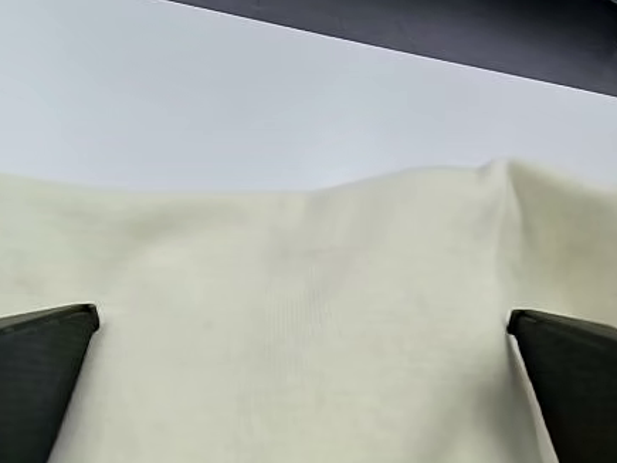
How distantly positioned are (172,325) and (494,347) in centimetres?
7.1

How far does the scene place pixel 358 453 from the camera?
0.246 feet

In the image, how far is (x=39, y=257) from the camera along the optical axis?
100mm

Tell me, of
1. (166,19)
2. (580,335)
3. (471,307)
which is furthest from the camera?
(166,19)

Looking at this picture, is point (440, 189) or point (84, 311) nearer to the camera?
point (84, 311)

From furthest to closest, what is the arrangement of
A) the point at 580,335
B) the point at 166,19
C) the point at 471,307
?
the point at 166,19, the point at 471,307, the point at 580,335

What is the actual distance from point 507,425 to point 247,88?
0.490 ft

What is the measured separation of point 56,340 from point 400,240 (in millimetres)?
79

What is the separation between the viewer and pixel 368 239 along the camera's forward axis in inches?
4.29

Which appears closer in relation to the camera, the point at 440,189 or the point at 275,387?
the point at 275,387

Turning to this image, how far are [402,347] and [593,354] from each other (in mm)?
34

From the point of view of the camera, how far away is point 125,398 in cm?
8.2

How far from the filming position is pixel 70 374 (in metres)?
0.084

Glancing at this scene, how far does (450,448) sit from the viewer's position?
0.250ft

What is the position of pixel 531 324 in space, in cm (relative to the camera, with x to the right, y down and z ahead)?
(4.7, 2.0, 9.0)

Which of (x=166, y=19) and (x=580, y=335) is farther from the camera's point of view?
(x=166, y=19)

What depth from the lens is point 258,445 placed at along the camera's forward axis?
0.075 m

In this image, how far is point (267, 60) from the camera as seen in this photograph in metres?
0.198

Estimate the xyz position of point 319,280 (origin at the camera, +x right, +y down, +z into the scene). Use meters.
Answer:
(0.003, 0.012, 0.100)

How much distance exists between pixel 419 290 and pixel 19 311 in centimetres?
8.9

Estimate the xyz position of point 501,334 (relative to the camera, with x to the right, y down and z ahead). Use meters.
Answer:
(0.043, 0.023, 0.095)

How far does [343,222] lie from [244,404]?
53 millimetres

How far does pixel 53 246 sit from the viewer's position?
0.335ft
